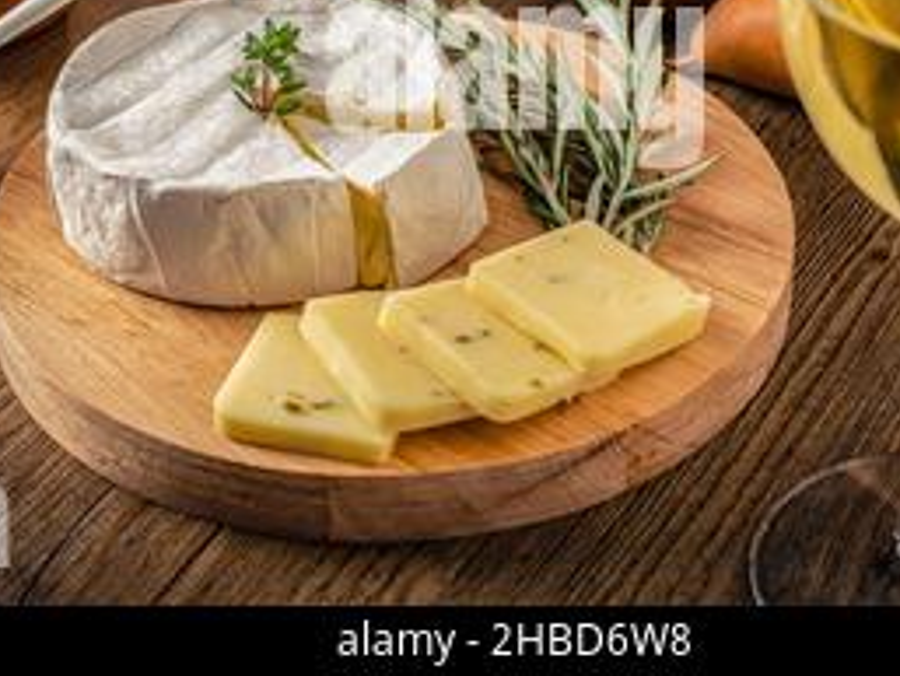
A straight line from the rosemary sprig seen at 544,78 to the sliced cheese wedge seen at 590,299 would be 0.107 m long.
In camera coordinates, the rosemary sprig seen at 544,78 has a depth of 0.862 m.
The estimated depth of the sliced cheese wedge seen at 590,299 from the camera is 0.773 m.
